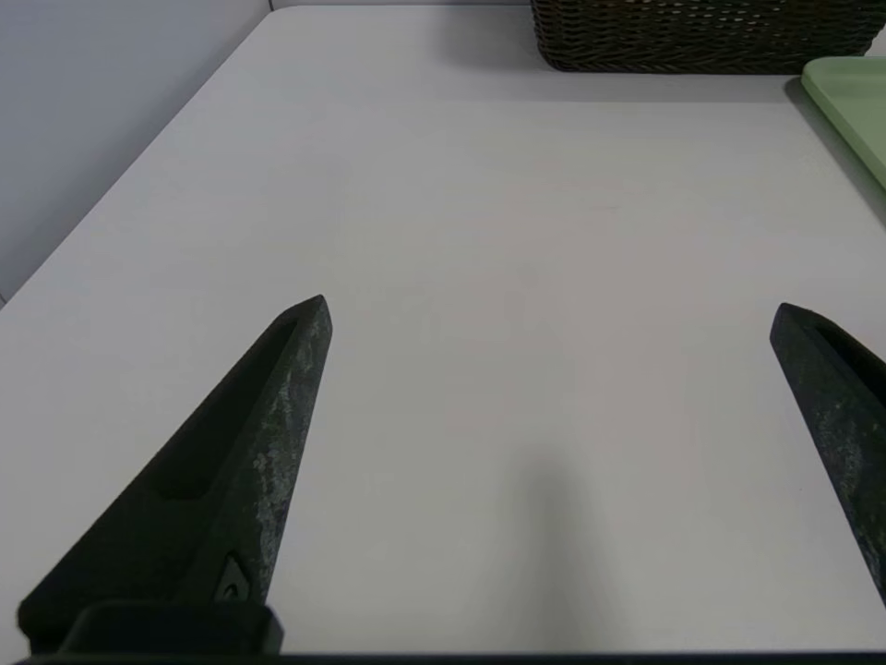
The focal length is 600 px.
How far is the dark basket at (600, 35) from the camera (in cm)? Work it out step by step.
True size ≈ 23.2 cm
Edge pixels: (537, 36), (873, 36)
Size in the image = 873 - 537 = 336 px
Distance from the camera = focal length · true size / size in the image = 600 · 23.2 / 336 = 41.4 cm
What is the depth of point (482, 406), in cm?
22.0
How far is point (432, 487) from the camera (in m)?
0.197
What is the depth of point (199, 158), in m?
0.353
